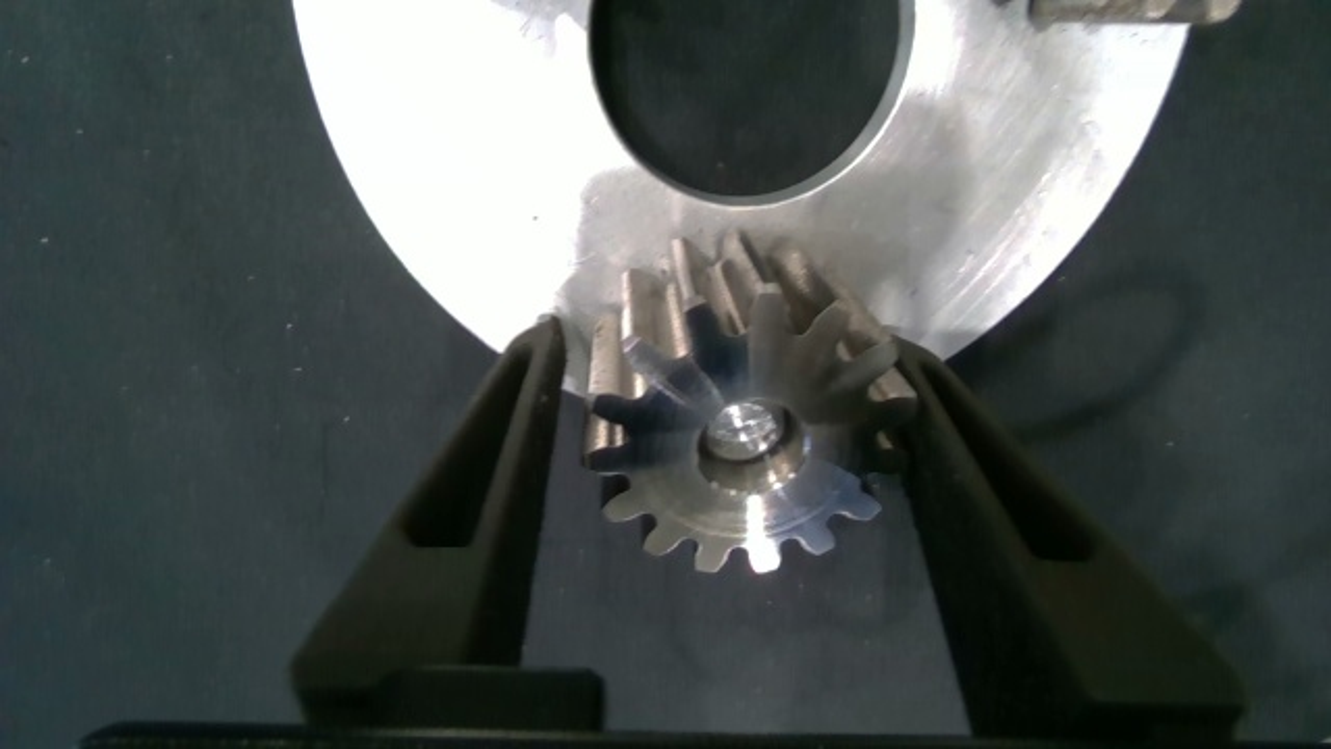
need width of the larger gear
Approximately 49 millimeters
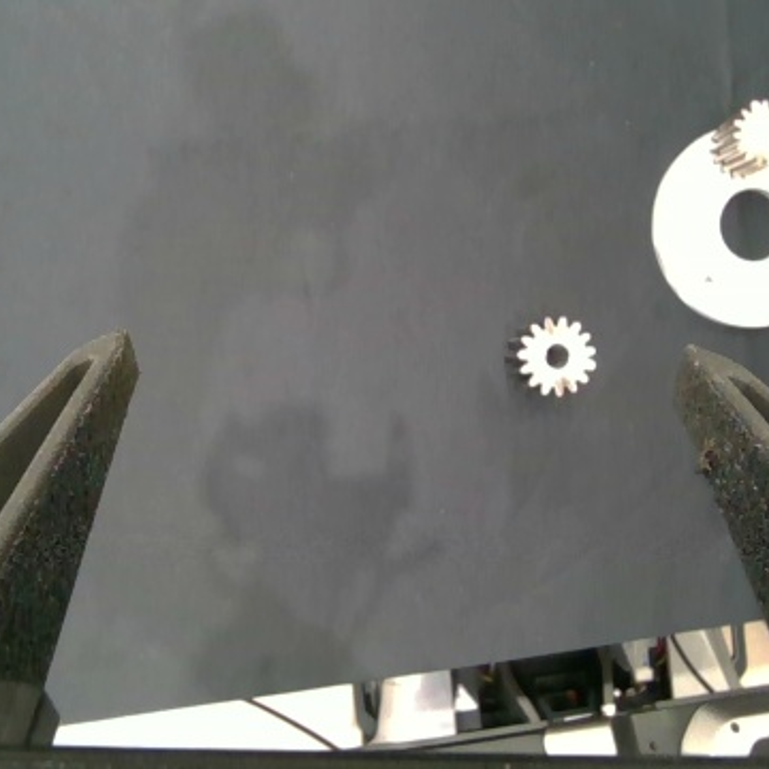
need width of the smaller gear near x=554, y=353
Approximately 48 millimeters
